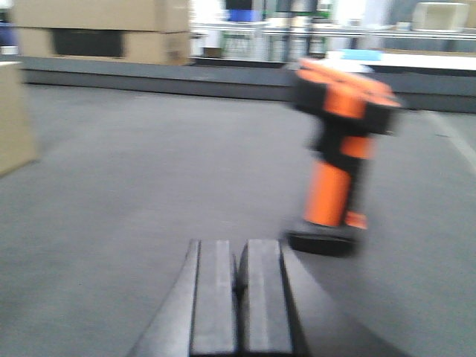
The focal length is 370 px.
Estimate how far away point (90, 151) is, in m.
0.627
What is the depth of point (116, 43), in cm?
107.8
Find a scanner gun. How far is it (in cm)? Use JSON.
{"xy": [338, 159], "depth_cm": 35.2}
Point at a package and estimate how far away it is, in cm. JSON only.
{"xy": [15, 118], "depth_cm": 54.6}
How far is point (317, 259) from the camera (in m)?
0.365
